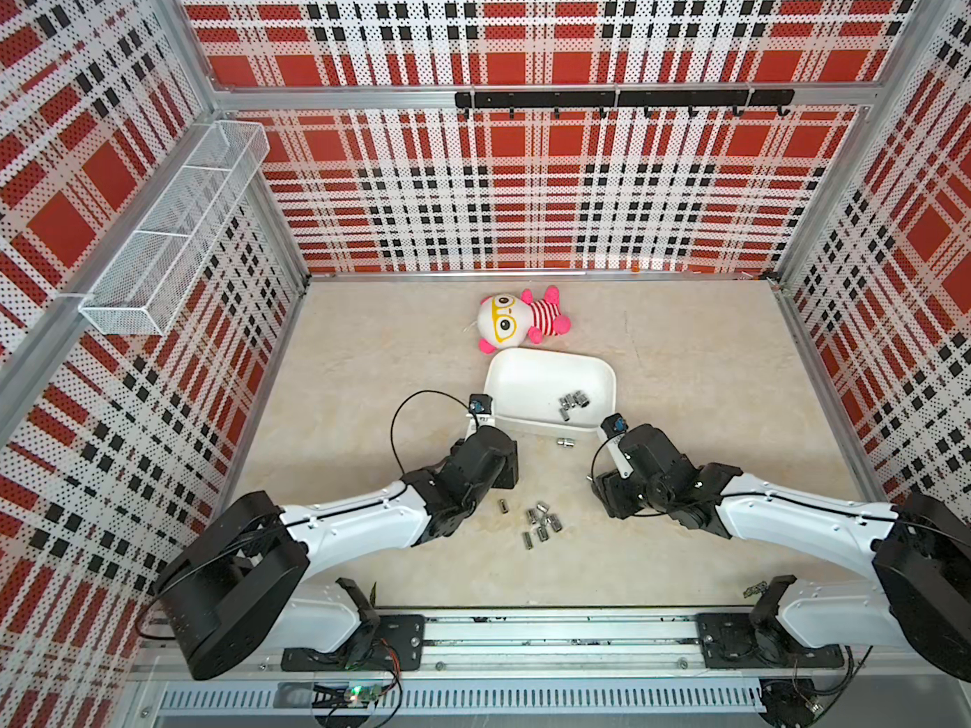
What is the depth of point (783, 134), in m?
1.00
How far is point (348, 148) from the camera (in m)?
1.02
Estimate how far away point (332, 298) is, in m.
1.23
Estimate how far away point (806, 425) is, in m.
0.98
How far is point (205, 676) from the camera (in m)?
0.42
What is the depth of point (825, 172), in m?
1.06
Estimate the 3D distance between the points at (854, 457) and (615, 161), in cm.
74.0
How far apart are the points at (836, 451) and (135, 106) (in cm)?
129.7
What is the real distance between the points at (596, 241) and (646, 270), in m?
0.15
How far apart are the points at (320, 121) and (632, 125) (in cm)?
59.5
